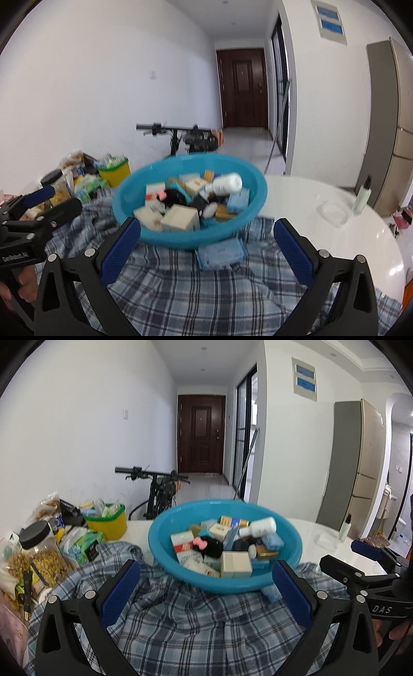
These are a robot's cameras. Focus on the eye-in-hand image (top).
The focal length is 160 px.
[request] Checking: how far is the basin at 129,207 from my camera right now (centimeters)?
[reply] 33.5 centimeters
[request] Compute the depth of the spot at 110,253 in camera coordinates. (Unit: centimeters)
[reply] 6.6 centimeters
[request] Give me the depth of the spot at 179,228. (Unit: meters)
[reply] 0.274 meters
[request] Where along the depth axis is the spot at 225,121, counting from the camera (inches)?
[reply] 161.5 inches
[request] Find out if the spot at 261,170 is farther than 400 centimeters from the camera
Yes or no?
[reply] no
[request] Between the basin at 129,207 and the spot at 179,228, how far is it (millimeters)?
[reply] 146 millimeters
